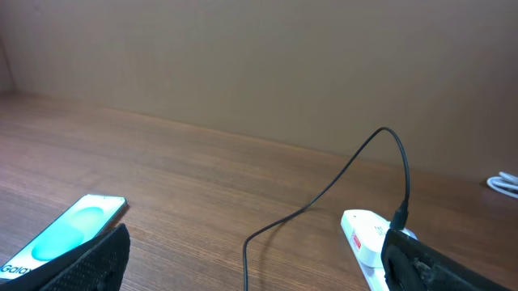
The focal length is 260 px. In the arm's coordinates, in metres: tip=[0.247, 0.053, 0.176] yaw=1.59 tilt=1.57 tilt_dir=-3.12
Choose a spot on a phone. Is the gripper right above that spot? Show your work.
Phone: at (85, 219)
Where the gripper would land: below the picture
Gap right in the picture ≈ -0.210 m
Gap up in the picture ≈ 0.198 m
Picture right, in the arm's axes = (cos(yaw), sin(yaw)) = (cos(1.59), sin(1.59)) = (-0.019, 1.000)
Picture up, in the arm's axes = (-sin(yaw), cos(yaw)) = (-1.000, -0.019)
Move = gap right × picture right + gap up × picture up = -0.210 × (-0.019, 1.000) + 0.198 × (-1.000, -0.019) = (-0.194, -0.214) m
Target = tip + move = (0.247, 0.053) + (-0.194, -0.214) = (0.053, -0.161) m
Length of the move = √((-0.194)² + (-0.214)²) = 0.289 m
Lined up (within 0.02 m)? 0.289 ≥ 0.02, so no
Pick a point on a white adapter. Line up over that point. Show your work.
White adapter: at (366, 227)
Where the gripper would land: below the picture
Gap right in the picture ≈ 0.141 m
Gap up in the picture ≈ 0.168 m
Picture right, in the arm's axes = (cos(yaw), sin(yaw)) = (cos(1.59), sin(1.59)) = (-0.019, 1.000)
Picture up, in the arm's axes = (-sin(yaw), cos(yaw)) = (-1.000, -0.019)
Move = gap right × picture right + gap up × picture up = 0.141 × (-0.019, 1.000) + 0.168 × (-1.000, -0.019) = (-0.171, 0.138) m
Target = tip + move = (0.247, 0.053) + (-0.171, 0.138) = (0.076, 0.191) m
Length of the move = √((-0.171)² + 0.138²) = 0.220 m
Lined up to begin with (within 0.02 m)? 0.220 ≥ 0.02, so no
